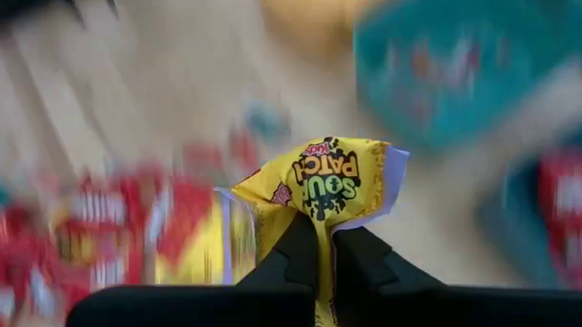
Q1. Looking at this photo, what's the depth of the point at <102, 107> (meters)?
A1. 0.36 m

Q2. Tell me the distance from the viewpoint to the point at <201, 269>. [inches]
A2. 11 in

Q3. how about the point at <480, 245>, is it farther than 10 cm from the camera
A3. yes

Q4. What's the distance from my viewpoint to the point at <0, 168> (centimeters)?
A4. 34 cm

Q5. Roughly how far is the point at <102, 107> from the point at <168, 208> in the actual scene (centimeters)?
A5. 16 cm

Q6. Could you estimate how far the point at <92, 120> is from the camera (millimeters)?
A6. 357 mm

